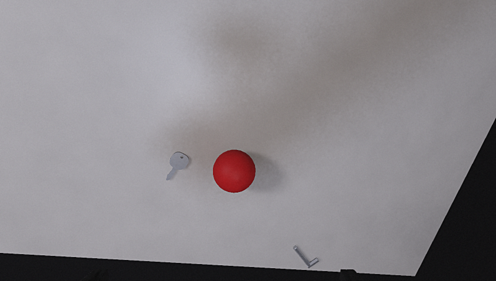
- Sideways, where's the key at 177,163 compared to the fingertips, in m? No need to be exact. Number only. Use signs: + is right.
= -0.09
- What's the forward offset of the key at 177,163 from the fingertips along the tool axis, in m? No need to be exact. Number only.
= 0.24
- Relative to my gripper, is the spot at 257,175 on the left or the right?
= right
- How far must I translate sideways so my jaws align with the hex key at 304,258, in m? No need to be exact. Number only. Use signs: + is right.
= 0.11
- How far is the fingertip position from the ball, in m? No need to be exact. Number only.
= 0.21
- Does the spot at 196,85 appear on the right-hand side relative to the gripper? Write 1 for yes and 0 for no.
= 0
